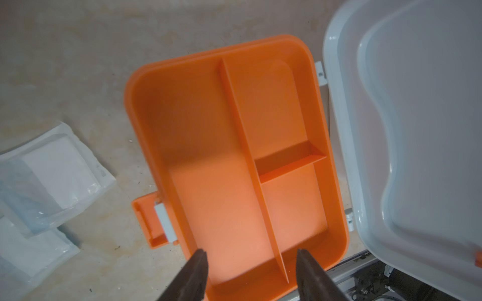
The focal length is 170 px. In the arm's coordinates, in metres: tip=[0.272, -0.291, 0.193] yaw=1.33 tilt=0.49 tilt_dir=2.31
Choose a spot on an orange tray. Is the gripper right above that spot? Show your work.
Orange tray: pixel (225, 110)
Spot straight below the gripper: (226, 210)
Offset right in the picture ≈ -0.001 m
Offset up in the picture ≈ 0.087 m
Picture right, in the arm's axes = (cos(yaw), sin(yaw)) = (cos(1.33), sin(1.33)) = (0.238, 0.971)
Picture up, in the arm's axes = (-sin(yaw), cos(yaw)) = (-0.971, 0.238)
Move = offset right × picture right + offset up × picture up = -0.001 × (0.238, 0.971) + 0.087 × (-0.971, 0.238) = (-0.085, 0.020) m
Goal = tip + move = (0.272, -0.291) + (-0.085, 0.020) = (0.187, -0.271) m
Distance to move = √((-0.085)² + 0.020²) = 0.087 m
Lined up (within 0.02 m)? 0.087 ≥ 0.02, so no
